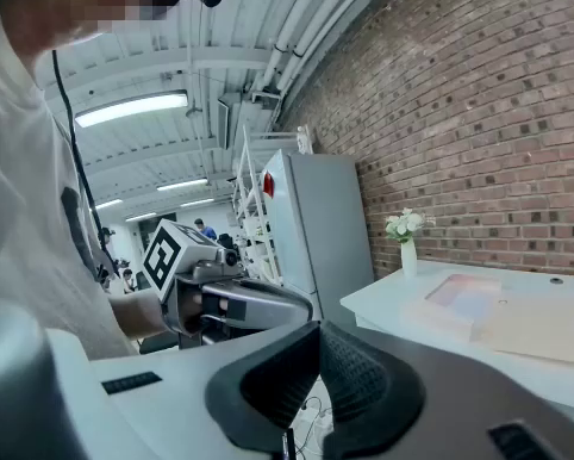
Q: Let me know how far beyond the spot at [255, 93] the spot at [193, 151] sits along the viewing direction. (in m) Digits only.
A: 1.67
Q: What's the depth to the spot at [356, 212]? (in m) Digits only.
A: 1.21
Q: i need the depth for the spot at [468, 309]
(in m) Digits only.
A: 0.36
Q: Looking at this photo, would you say the spot at [299, 123] is nearer to the camera than the spot at [323, 175]? Write 1 for yes and 0 for no.
A: 0
Q: what depth is the spot at [418, 243] at
(in m) Digits only.
A: 0.90
Q: Give the 3D distance separating the spot at [255, 93] and the spot at [299, 123]. (in m) Digits only.
A: 0.64
Q: how far apart the spot at [468, 309] and the spot at [193, 151]
(in m) Digits only.
A: 4.51
